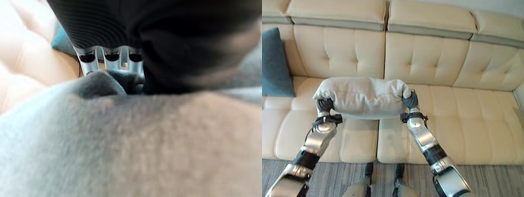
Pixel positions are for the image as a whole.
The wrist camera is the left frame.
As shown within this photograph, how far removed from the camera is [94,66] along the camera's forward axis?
0.13 meters

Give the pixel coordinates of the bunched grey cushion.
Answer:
(122, 144)

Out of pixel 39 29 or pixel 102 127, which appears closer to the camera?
pixel 102 127

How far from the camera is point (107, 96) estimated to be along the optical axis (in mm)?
72

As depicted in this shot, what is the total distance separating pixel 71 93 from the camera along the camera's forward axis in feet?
0.24

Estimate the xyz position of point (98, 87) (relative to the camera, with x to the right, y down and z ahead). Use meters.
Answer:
(-0.020, -0.011, 0.074)

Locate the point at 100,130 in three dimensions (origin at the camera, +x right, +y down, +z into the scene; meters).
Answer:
(-0.016, 0.012, 0.063)

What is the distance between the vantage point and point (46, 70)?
468 millimetres

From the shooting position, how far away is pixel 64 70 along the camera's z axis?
555 millimetres

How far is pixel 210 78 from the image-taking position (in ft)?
0.19

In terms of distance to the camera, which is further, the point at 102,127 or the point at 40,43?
the point at 40,43

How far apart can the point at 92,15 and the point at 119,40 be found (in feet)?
0.07

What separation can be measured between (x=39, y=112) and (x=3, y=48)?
0.45m

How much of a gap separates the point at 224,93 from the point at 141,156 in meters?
0.05

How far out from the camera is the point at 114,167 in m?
0.06

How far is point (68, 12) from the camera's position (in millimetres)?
61

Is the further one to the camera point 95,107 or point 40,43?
point 40,43
